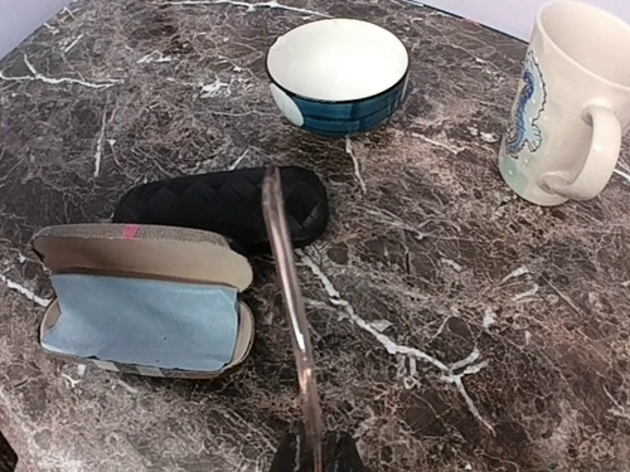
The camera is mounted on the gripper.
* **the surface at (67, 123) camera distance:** 400 millimeters
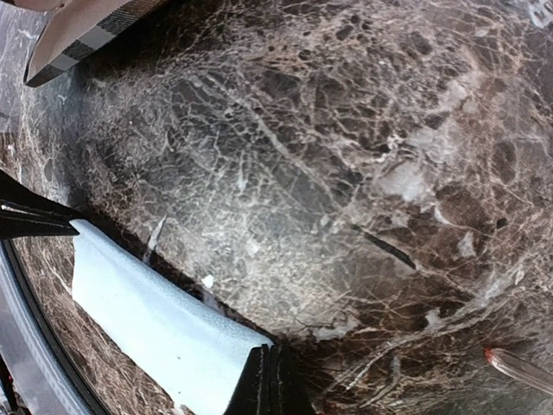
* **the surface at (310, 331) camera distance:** 90 millimeters
